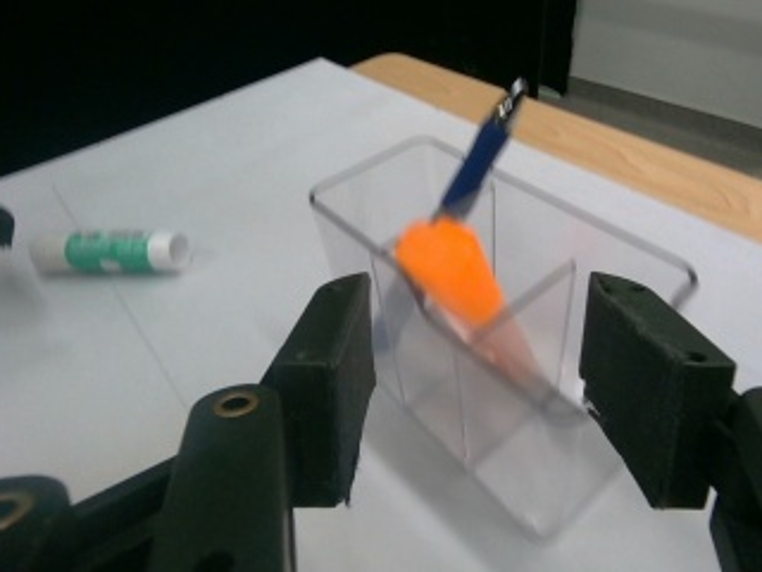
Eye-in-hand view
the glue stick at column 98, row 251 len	0.10 meters
